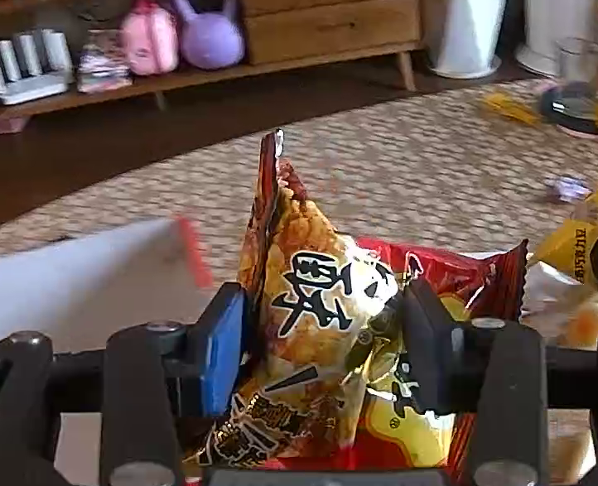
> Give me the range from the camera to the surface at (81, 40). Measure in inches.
71.9
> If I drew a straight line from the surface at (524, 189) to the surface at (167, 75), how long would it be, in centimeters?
139.6
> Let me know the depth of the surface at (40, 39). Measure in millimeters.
1768
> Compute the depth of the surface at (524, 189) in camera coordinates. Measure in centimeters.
56.6
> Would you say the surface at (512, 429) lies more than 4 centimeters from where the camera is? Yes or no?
Yes.
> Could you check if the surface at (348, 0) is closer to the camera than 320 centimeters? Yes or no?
Yes.
